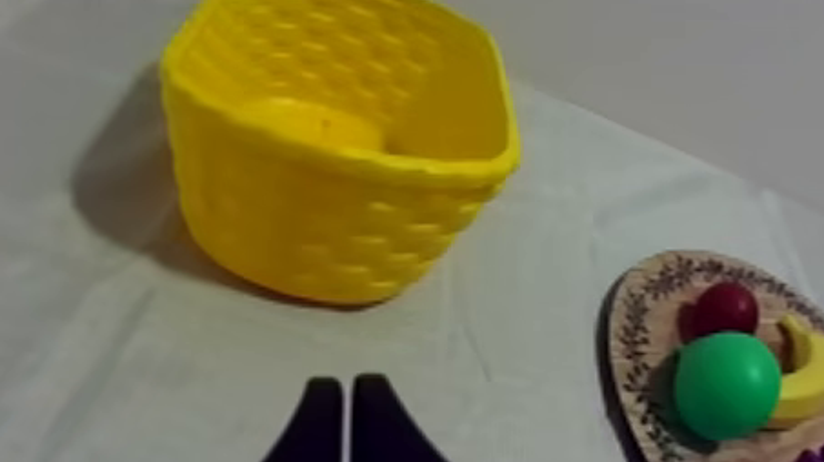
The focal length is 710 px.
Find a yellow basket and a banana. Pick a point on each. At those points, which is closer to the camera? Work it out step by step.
Yellow basket: at (341, 113), depth ≈ 53.8 cm
Banana: at (808, 384), depth ≈ 37.9 cm
Comparison: 37.9 < 53.8
Answer: banana
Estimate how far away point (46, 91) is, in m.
0.480
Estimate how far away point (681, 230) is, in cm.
55.2
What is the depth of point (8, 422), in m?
0.287
